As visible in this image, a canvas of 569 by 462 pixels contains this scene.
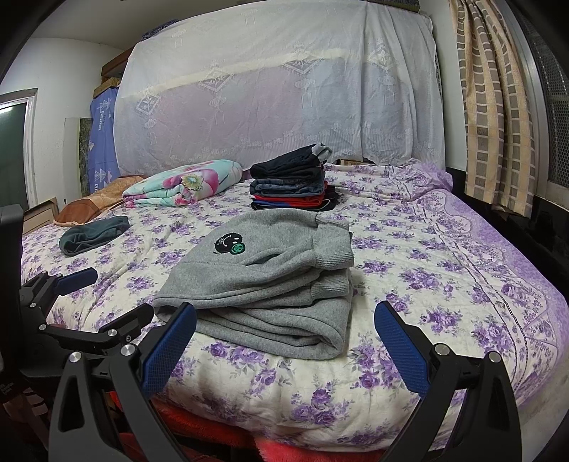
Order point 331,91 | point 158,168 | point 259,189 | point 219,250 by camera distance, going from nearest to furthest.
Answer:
point 219,250 < point 259,189 < point 331,91 < point 158,168

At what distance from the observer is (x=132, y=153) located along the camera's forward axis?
1.05 meters

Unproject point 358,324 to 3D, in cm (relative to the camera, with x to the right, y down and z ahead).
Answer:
(8.4, 9.5, 23.3)

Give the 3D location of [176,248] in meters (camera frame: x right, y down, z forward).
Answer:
(-0.244, 0.012, 0.444)

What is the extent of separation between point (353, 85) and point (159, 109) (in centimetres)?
104.8

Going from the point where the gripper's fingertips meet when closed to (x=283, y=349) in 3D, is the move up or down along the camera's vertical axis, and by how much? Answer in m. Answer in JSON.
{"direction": "down", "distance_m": 0.071}

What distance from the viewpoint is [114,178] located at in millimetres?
1166

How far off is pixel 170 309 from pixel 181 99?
117.9 centimetres

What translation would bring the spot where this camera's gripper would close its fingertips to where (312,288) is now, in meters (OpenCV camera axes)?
(0.028, 0.013, 0.105)

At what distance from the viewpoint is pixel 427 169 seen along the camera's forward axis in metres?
0.76

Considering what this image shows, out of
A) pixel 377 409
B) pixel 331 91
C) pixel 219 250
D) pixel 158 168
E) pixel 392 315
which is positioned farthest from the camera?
pixel 158 168

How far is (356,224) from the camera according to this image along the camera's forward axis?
540mm

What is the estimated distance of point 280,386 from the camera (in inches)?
6.83

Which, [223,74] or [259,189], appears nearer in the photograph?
[259,189]

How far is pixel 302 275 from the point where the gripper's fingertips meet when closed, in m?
0.10

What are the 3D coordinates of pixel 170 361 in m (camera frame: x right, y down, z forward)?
(-0.050, 0.051, 0.075)

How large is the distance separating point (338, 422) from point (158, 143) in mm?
1404

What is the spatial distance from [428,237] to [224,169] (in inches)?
32.99

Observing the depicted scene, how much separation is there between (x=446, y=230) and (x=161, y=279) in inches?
27.00

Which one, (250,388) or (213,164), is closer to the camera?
(250,388)

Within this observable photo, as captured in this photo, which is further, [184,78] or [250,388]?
[184,78]

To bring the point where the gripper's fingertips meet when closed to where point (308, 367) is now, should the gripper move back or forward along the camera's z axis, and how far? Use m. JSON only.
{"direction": "forward", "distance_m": 0.059}

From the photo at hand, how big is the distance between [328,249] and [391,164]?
84.6cm

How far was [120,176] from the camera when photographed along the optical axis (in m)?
1.11

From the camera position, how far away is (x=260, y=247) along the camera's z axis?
0.28 metres

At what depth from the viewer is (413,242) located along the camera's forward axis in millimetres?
432

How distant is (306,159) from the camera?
62.1cm
